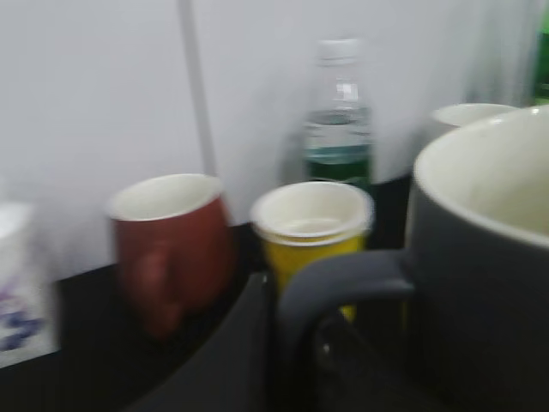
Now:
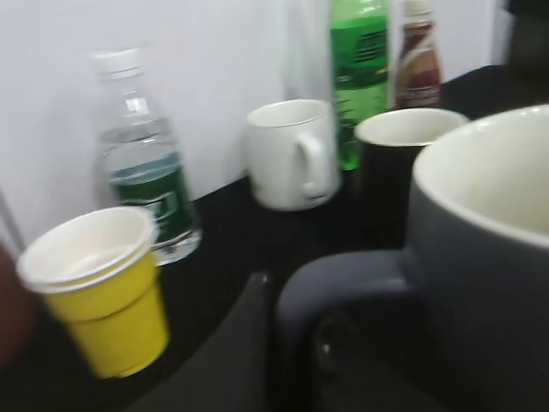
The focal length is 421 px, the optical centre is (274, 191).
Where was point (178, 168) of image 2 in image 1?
[369, 155]
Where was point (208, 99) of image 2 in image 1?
[390, 93]
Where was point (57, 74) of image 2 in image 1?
[272, 57]
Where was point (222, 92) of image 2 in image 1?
[405, 87]
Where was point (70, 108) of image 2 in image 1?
[275, 89]
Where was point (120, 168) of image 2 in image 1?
[320, 148]
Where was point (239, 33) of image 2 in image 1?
[433, 30]
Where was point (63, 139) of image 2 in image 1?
[265, 116]
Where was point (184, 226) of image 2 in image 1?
hidden
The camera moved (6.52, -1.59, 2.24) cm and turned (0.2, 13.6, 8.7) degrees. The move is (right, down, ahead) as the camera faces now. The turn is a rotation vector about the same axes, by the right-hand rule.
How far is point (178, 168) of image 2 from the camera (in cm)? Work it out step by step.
Match in image 1: (369, 155)
Lens distortion: small
Corrected for the turn = (369, 155) rotated by (-0.2, -13.6, -8.7) degrees = (262, 151)
Disparity in x = 262 − 178 = 84 px
Pixels from centre = 262 − 274 = -12 px
Depth = (focal length × move right − pixels from centre × move ahead) / disparity = (421 × 6.52 − (-12) × 2.24) / 84 = (2744.92 − (-26.88)) / 84 = 2771.8 / 84 = 33.0 cm
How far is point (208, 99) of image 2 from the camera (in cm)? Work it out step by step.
Match in image 1: (390, 93)
Lens distortion: small
Corrected for the turn = (390, 93) rotated by (-0.2, -13.6, -8.7) degrees = (272, 89)
Disparity in x = 272 − 208 = 64 px
Pixels from centre = 272 − 274 = -2 px
Depth = (focal length × move right − pixels from centre × move ahead) / disparity = (421 × 6.52 − (-2) × 2.24) / 64 = (2744.92 − (-4.48)) / 64 = 2749.4 / 64 = 43.0 cm
